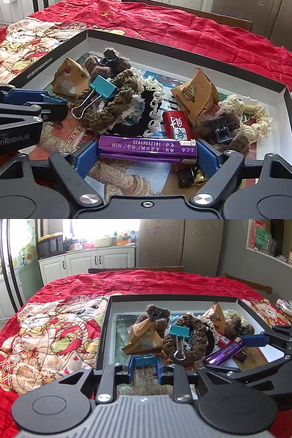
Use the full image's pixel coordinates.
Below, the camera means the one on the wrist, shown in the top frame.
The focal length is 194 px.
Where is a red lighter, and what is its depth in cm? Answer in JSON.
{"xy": [177, 126], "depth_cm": 18.4}
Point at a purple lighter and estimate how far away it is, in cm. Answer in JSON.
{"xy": [147, 149], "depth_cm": 13.2}
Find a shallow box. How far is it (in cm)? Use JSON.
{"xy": [289, 98], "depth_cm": 20.2}
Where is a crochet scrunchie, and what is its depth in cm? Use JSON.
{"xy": [120, 98], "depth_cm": 16.9}
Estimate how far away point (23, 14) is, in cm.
209.9
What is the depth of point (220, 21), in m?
0.525
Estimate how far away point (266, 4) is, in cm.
96.7
